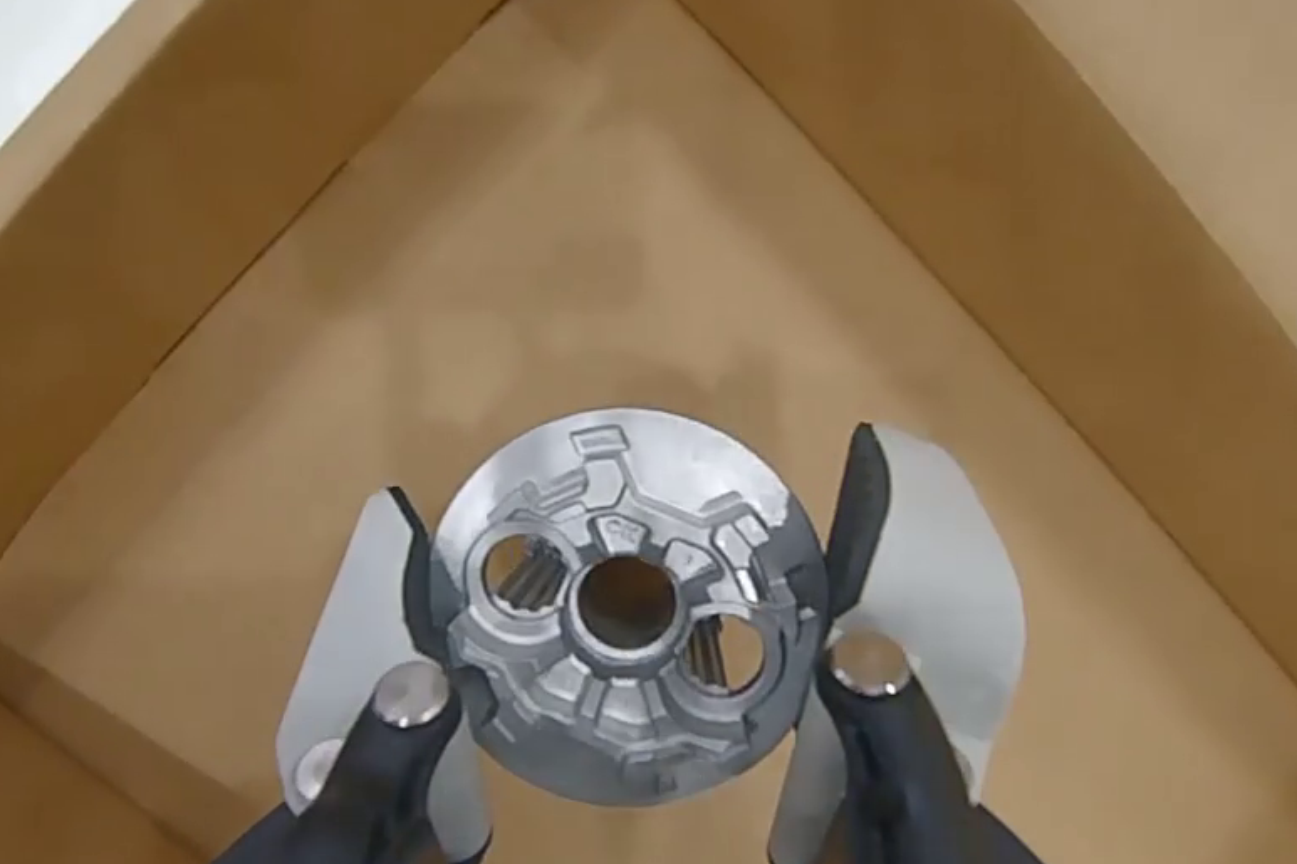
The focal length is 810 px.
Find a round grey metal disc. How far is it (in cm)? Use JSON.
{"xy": [630, 609], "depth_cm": 11.2}
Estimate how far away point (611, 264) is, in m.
0.17
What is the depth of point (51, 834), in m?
0.15
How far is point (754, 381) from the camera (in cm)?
17.6
